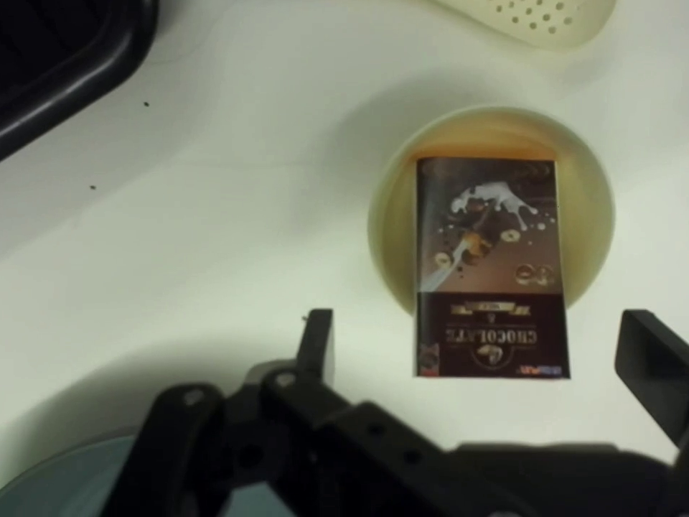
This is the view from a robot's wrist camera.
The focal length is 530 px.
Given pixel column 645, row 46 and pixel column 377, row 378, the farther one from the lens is pixel column 377, row 378.
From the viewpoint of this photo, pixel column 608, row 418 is 24 cm away.
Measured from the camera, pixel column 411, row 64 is 19 cm away.
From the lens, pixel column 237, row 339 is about 23 cm away.
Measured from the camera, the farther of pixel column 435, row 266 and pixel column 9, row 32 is pixel column 9, row 32.
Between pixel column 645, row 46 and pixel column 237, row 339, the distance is 20 cm.
